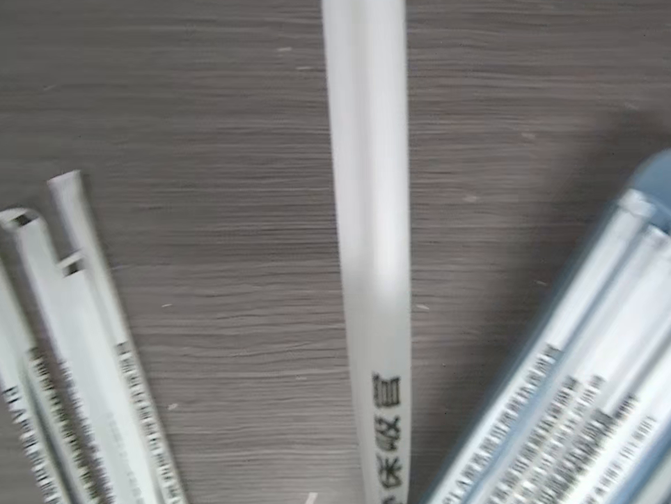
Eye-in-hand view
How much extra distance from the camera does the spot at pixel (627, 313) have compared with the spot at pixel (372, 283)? 12.7 cm
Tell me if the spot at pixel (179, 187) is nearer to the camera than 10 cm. No
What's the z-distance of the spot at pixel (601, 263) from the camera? 21.2 cm
